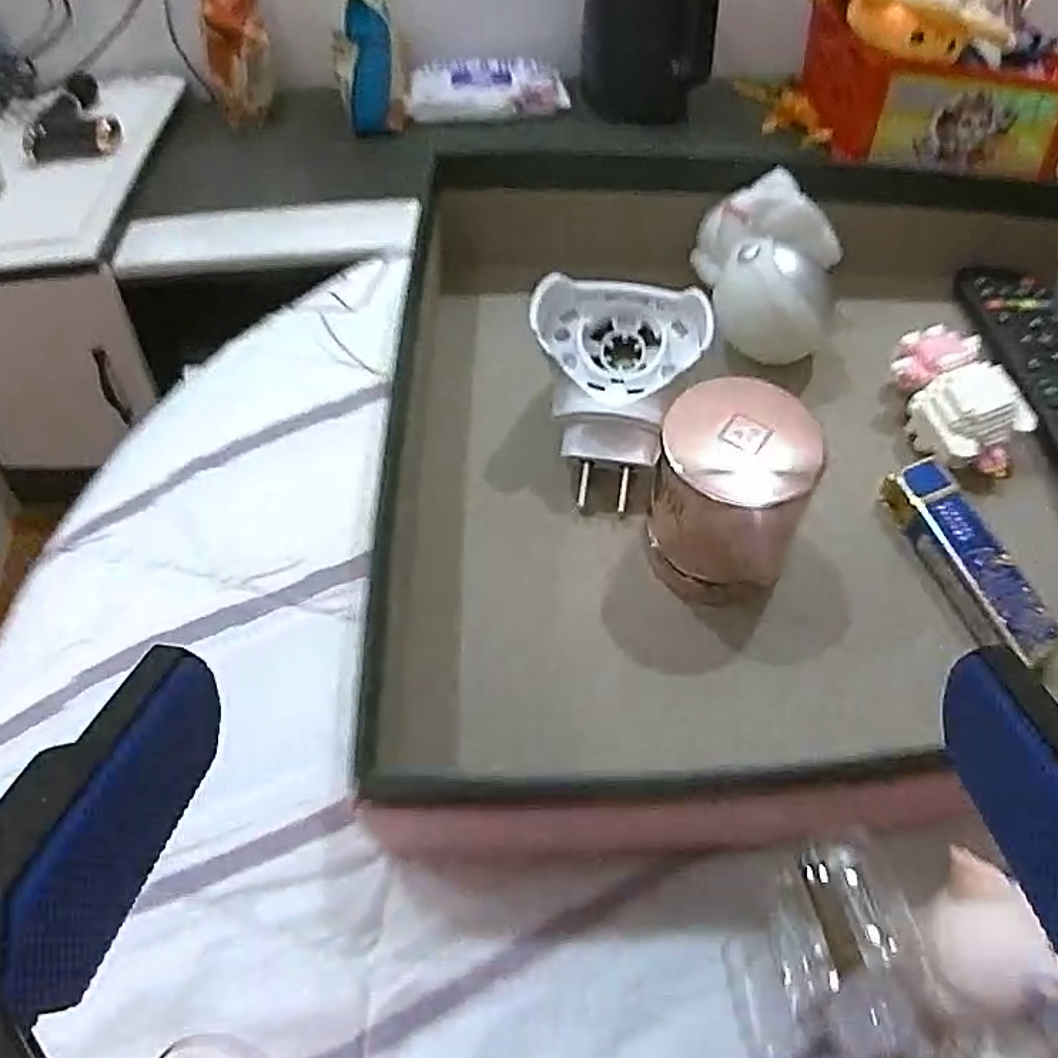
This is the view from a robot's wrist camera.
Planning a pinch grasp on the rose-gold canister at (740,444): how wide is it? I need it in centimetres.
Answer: I'd put it at 4.1 centimetres.
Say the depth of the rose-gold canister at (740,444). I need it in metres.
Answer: It's roughly 0.234 metres from the lens.
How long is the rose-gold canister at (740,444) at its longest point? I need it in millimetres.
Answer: Roughly 67 millimetres at its longest.
